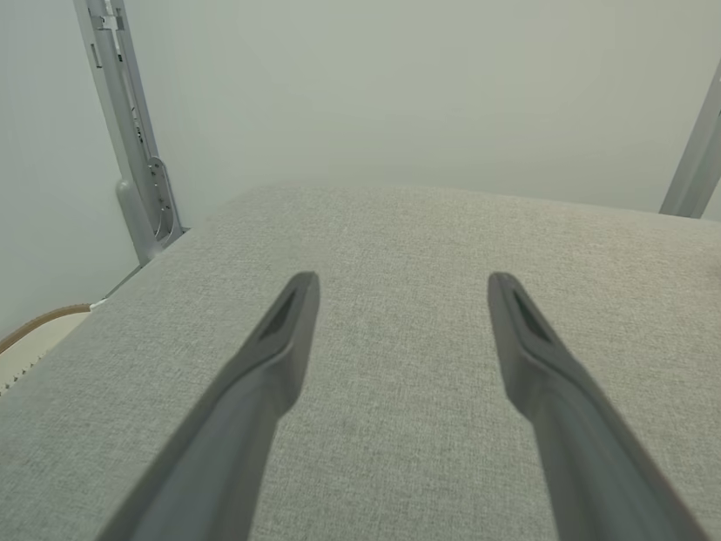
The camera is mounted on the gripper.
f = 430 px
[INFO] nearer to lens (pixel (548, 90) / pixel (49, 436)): Pixel (49, 436).
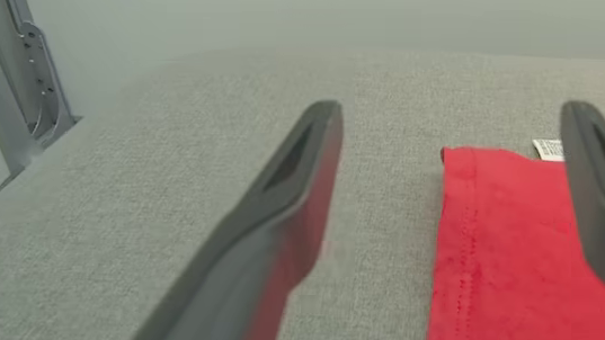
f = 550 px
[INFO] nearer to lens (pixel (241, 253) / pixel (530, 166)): Pixel (241, 253).
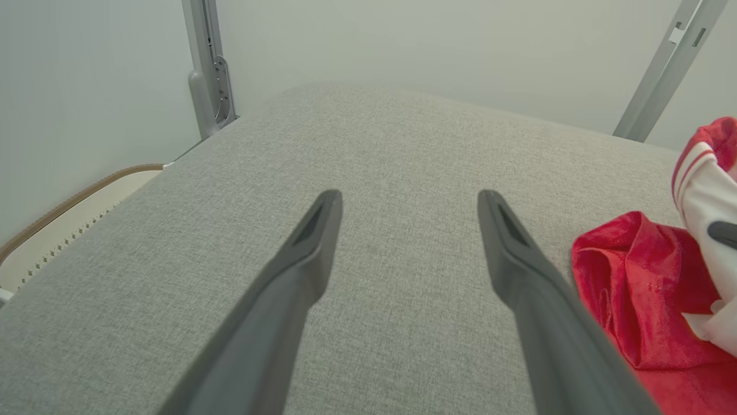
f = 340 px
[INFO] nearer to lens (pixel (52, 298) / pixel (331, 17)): Pixel (52, 298).
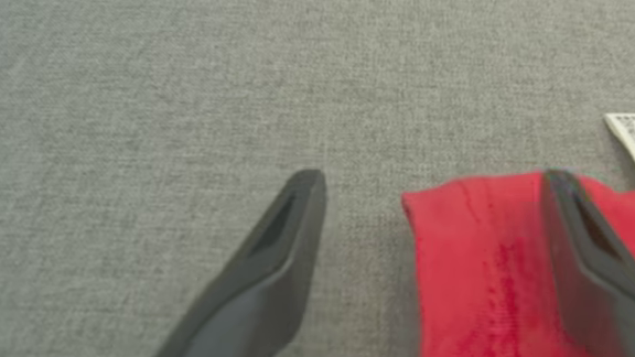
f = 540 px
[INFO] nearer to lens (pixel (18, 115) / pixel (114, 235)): Pixel (114, 235).
